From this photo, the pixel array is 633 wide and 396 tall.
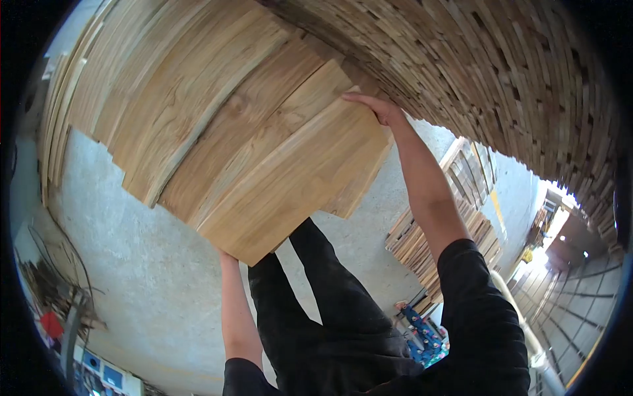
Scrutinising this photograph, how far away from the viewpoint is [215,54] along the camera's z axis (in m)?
0.278

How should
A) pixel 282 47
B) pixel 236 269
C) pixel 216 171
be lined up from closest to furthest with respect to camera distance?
1. pixel 282 47
2. pixel 216 171
3. pixel 236 269

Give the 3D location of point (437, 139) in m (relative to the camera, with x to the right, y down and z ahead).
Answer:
(0.756, -0.399, 1.111)

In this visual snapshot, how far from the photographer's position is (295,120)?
1.299 feet

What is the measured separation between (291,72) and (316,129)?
0.139 m

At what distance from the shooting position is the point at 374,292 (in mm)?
1740

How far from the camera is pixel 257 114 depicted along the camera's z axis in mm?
377

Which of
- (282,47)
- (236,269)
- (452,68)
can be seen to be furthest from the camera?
(236,269)

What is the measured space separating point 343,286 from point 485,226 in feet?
2.643

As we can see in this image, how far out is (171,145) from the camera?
1.078 feet

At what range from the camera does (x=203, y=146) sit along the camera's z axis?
1.202 ft

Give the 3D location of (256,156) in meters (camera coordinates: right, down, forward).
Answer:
(-0.132, -0.093, 0.401)

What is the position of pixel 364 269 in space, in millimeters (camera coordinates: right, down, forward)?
(328, 509, 1432)

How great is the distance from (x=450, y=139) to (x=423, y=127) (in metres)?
0.282

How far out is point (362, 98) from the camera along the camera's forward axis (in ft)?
1.287

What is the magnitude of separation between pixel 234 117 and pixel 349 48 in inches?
14.37

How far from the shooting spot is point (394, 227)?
4.220 feet

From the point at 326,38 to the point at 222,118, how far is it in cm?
36.7

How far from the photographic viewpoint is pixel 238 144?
394 mm

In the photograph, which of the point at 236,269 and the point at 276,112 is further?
the point at 236,269

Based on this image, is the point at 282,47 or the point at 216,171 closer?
the point at 282,47

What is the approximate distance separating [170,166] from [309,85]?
34.6 cm
